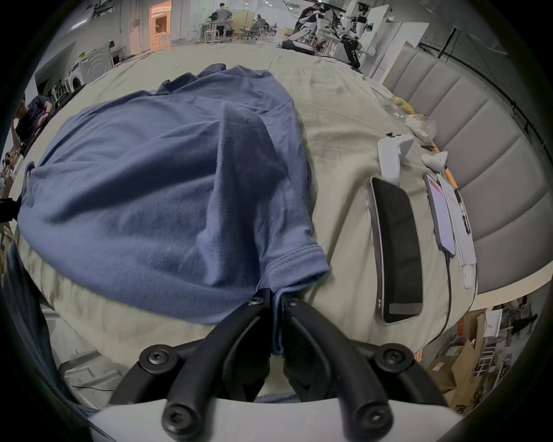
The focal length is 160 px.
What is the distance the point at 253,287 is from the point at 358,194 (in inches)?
5.48

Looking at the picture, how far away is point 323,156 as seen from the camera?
17.6cm

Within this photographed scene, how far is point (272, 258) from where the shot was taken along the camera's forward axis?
0.116m

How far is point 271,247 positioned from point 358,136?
22.8 cm

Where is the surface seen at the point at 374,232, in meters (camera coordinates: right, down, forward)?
(0.098, 0.011, 0.146)

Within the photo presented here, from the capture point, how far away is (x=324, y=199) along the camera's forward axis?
0.489 feet

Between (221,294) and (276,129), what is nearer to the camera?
(221,294)

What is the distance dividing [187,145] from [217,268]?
116 mm

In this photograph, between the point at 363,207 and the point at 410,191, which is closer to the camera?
the point at 363,207

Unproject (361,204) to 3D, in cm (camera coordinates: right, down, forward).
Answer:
(8.9, -1.8, 15.7)

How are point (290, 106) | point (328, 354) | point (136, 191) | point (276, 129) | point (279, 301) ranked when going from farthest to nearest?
point (290, 106) > point (276, 129) > point (136, 191) > point (279, 301) > point (328, 354)

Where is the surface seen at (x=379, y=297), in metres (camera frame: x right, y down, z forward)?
(0.094, 0.070, 0.120)

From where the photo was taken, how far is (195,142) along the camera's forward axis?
132 millimetres

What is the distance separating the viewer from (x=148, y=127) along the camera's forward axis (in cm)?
15.7

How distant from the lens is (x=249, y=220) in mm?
123

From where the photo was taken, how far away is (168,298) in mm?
97

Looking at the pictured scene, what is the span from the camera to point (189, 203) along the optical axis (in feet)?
0.409

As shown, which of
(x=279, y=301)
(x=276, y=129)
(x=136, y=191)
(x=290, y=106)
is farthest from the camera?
(x=290, y=106)

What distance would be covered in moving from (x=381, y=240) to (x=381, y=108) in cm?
43.3

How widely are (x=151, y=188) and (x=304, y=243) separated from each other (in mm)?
147

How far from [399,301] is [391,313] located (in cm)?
1.6

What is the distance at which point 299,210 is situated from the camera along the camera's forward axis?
127mm

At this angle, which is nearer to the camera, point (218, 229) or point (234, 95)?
point (218, 229)
